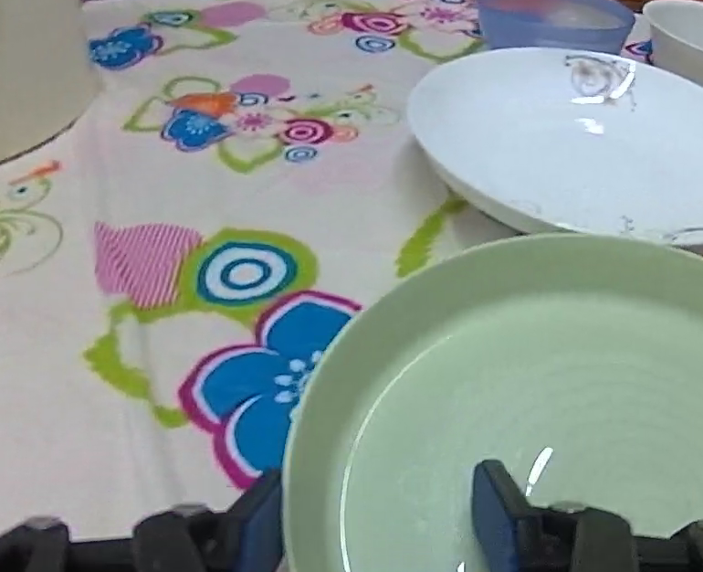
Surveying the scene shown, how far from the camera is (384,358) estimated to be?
17.1 centimetres

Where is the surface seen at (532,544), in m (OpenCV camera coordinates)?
(0.030, 0.043, 0.104)

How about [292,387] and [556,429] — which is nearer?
[556,429]

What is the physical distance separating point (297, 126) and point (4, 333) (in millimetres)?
182

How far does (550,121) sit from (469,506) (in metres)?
0.25

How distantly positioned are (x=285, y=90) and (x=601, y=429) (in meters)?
0.28

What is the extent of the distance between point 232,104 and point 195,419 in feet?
0.71

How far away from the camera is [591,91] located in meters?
0.35

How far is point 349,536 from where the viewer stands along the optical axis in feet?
0.47

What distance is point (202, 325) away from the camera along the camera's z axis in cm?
24.0

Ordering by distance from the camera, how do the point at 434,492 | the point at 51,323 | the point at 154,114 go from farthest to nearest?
the point at 154,114 > the point at 51,323 > the point at 434,492

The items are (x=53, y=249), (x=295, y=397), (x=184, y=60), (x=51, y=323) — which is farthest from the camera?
(x=184, y=60)

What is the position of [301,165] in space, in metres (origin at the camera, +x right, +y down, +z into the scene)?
(-0.024, -0.057, 0.318)

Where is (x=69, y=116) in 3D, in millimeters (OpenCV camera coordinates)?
(-162, -97, 358)

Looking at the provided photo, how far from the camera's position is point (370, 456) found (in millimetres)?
158

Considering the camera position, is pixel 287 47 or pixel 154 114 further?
pixel 287 47

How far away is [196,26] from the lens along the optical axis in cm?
47.4

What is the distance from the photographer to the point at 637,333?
0.598ft

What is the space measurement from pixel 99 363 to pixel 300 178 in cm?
12.9

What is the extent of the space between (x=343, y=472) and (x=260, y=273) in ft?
0.40

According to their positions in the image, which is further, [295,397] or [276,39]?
[276,39]

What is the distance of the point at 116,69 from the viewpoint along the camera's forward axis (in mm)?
420

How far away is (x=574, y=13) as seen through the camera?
40.9 centimetres
